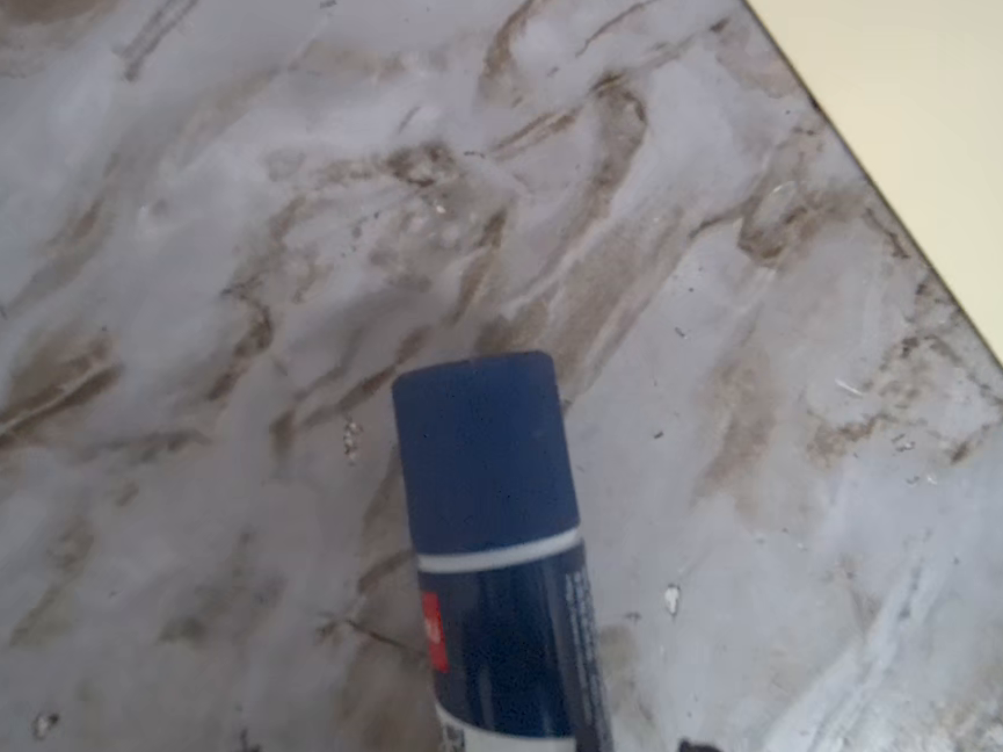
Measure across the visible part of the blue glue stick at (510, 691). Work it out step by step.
Real size ≈ 2.3 cm
Edges: (435, 703), (601, 678)
Size in pixels = √((601 - 435)² + (703 - 678)²) = 168 px
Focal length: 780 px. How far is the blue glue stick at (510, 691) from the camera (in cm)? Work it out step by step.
Depth = focal length · real size / size in pixels = 780 · 2.3 / 168 = 10.7 cm
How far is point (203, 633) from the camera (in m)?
0.13
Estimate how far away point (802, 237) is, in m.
0.14
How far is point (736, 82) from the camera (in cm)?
13.9
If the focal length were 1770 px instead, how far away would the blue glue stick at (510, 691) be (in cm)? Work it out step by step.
Depth = focal length · real size / size in pixels = 1770 · 2.3 / 168 = 24.2 cm
